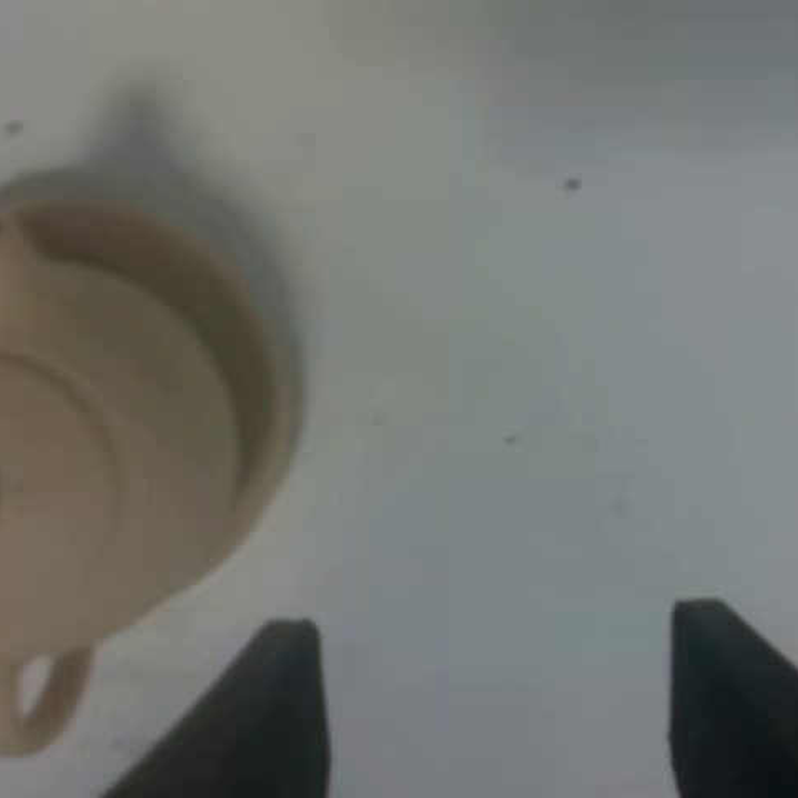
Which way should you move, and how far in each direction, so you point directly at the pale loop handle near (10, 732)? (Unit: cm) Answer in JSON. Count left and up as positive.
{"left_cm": 12.3, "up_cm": -12.3}
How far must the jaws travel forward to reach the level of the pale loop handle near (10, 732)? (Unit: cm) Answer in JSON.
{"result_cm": 13.4}
